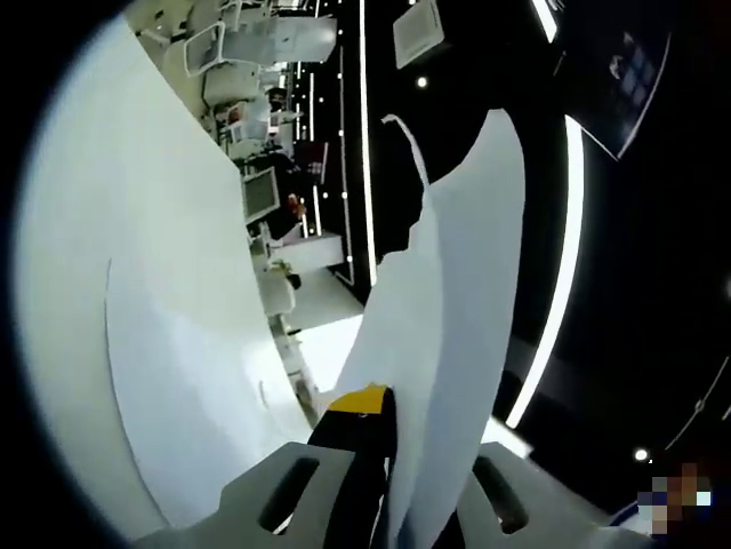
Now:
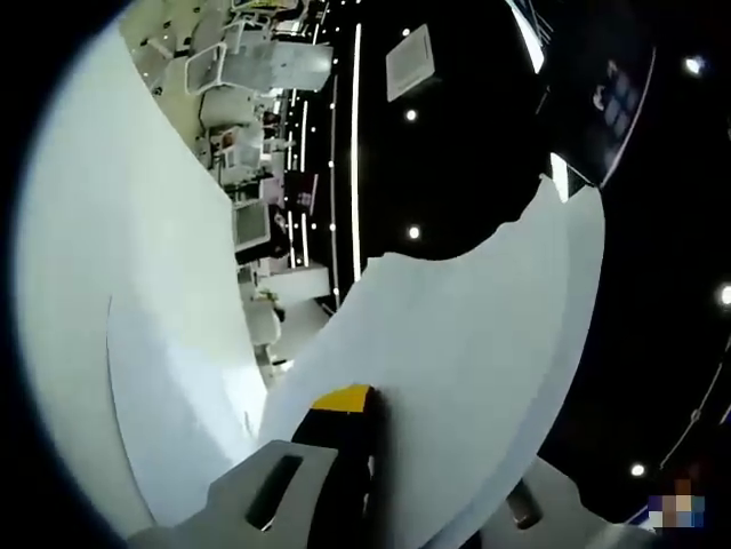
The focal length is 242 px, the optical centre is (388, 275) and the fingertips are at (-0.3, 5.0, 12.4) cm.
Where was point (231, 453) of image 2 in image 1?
[247, 430]
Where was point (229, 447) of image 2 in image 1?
[244, 426]
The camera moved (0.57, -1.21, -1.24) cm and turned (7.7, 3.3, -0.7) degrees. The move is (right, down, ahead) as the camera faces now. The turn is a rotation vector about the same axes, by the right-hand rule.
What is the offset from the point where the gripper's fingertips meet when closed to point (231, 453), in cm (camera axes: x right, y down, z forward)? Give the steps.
Same point in image 1: (247, 430)
Lens distortion: too large to triangulate
Depth by eye ≈ 17.1 cm
Right of the camera ≈ -17.8 cm
Down from the camera ≈ 20.1 cm
From the fingertips = (right, down, depth) - fingertips = (-17.8, 20.1, 17.1) - (-0.3, 5.0, 12.4) = (-17.5, 15.1, 4.7) cm
Between the fingers? no
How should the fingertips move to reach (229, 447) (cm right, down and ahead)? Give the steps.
Same point in image 1: (244, 426)
Lens distortion: too large to triangulate
Depth by eye ≈ 17.3 cm
Right of the camera ≈ -18.0 cm
Down from the camera ≈ 19.4 cm
From the fingertips = (right, down, depth) - fingertips = (-18.0, 19.4, 17.3) - (-0.3, 5.0, 12.4) = (-17.7, 14.4, 4.9) cm
Between the fingers? no
